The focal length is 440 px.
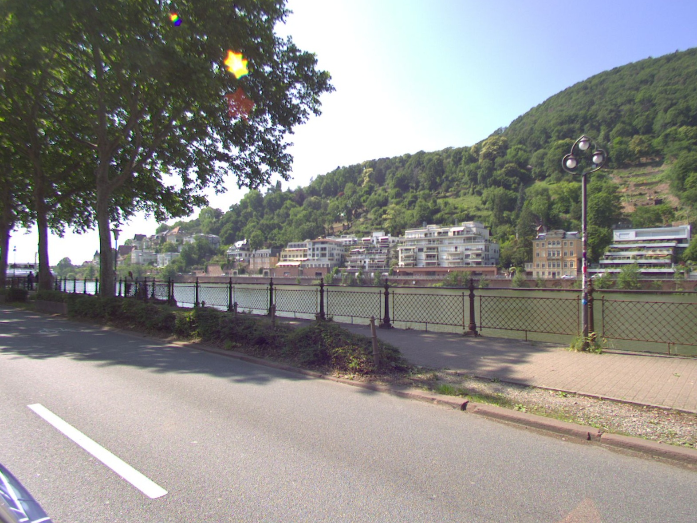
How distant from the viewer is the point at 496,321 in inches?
379

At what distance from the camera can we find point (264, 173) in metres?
23.7

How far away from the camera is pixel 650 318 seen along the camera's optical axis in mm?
7796

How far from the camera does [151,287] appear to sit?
24674 mm

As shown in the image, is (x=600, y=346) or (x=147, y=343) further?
(x=147, y=343)

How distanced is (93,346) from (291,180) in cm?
1435

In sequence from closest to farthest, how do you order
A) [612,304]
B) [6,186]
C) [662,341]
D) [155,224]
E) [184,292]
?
[662,341] < [612,304] < [184,292] < [155,224] < [6,186]

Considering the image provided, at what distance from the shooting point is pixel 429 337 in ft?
33.3

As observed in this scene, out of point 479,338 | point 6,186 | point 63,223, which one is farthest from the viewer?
point 63,223

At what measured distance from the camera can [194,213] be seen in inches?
1172

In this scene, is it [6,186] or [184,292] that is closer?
[184,292]

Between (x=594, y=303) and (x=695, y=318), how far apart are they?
1538 millimetres

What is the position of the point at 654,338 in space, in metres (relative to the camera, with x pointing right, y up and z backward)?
(5.41, -1.33, -7.74)

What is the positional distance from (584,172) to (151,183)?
26.9 metres

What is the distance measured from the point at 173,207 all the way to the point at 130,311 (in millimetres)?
19196

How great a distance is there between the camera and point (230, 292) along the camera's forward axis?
16.8 meters

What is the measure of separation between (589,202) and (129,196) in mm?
29652

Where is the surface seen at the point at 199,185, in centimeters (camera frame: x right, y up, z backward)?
(-870, 432, -2611)

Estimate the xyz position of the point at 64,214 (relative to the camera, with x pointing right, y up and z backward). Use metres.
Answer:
(-27.14, 4.38, -42.70)

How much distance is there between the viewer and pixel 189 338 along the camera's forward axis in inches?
414

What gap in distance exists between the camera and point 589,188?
826 cm

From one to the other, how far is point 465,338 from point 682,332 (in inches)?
156

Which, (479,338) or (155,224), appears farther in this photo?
(155,224)
